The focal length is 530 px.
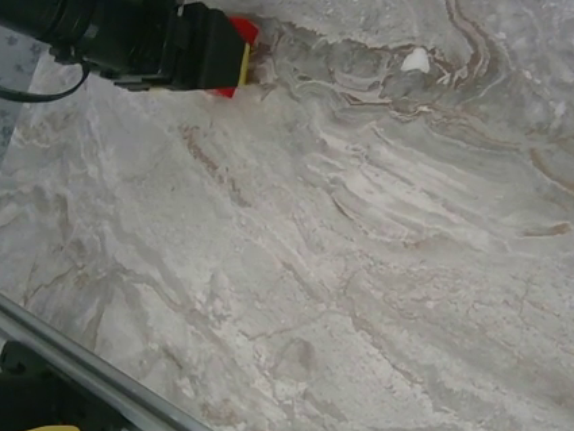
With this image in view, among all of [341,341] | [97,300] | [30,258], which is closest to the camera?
[341,341]

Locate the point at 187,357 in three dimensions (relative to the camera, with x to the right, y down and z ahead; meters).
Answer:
(-0.078, 0.112, 0.418)

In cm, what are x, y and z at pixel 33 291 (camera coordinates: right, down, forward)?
(-26.5, 8.0, 57.5)

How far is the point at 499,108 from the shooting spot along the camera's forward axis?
1.026 feet

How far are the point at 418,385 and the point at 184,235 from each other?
0.784 feet

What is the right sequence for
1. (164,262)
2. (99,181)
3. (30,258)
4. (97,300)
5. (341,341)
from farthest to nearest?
(30,258) → (99,181) → (97,300) → (164,262) → (341,341)

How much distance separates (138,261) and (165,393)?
4.80 inches

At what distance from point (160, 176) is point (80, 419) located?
0.221m

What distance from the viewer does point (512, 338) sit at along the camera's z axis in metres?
0.275

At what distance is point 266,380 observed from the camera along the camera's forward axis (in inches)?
14.44

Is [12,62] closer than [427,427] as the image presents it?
No

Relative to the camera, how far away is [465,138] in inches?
12.65

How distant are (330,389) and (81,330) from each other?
0.918 feet

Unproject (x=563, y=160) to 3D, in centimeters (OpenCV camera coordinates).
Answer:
(15.5, -3.1, 28.2)

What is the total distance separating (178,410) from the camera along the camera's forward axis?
0.411 metres

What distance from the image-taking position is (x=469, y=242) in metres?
0.303

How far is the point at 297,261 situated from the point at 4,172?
46.7 cm

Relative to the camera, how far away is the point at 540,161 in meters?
0.289

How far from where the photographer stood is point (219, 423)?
383 millimetres

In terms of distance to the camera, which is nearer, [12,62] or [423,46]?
[423,46]

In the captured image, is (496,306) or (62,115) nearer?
(496,306)

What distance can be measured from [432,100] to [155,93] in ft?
0.953

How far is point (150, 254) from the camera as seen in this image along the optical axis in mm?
475
